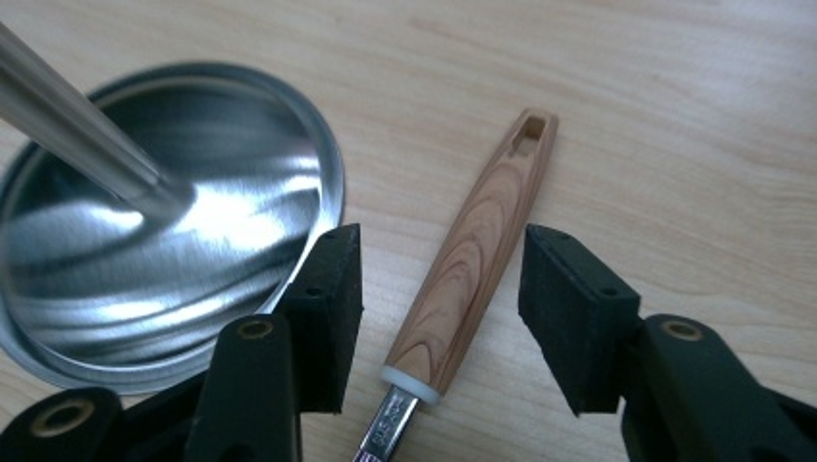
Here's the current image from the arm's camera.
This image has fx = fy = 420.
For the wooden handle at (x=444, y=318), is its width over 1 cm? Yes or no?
Yes.
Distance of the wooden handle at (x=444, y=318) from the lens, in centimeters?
13.2
